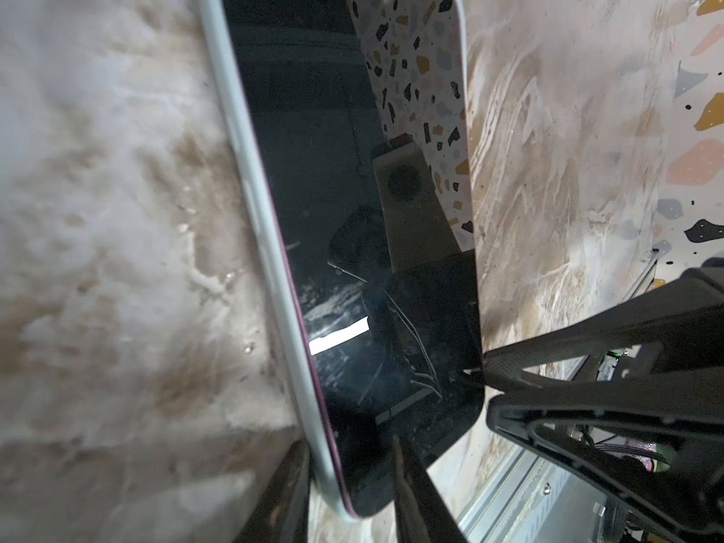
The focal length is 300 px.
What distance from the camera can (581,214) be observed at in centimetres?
23.6

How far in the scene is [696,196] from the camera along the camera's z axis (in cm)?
46.6

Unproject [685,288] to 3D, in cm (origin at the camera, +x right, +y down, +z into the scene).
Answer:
(11.7, 0.6, 11.5)

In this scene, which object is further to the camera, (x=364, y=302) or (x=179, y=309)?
(x=364, y=302)

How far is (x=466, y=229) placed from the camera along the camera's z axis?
0.118m

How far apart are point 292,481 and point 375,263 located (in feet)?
0.193

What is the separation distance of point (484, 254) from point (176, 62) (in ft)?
0.447

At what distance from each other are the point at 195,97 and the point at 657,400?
14.0 centimetres

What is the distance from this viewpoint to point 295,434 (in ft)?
0.300

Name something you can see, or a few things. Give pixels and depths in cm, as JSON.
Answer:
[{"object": "phone case", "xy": [267, 235], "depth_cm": 7.5}]

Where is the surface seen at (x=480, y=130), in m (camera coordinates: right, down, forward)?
(0.050, -0.056, 0.136)

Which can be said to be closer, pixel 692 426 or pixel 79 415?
pixel 79 415

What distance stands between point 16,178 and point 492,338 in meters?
0.183

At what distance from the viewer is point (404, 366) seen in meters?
0.105

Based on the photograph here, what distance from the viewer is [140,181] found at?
0.196 ft

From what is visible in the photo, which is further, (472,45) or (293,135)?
(472,45)

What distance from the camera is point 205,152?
2.64 inches

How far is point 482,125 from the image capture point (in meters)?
0.136
